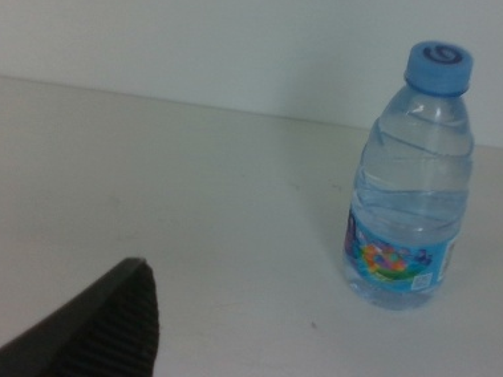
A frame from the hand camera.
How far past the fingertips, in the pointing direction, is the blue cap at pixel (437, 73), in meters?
0.183
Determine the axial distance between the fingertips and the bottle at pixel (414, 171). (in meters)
0.194
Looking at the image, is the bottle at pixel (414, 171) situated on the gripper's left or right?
right
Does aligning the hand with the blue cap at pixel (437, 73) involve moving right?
Yes.
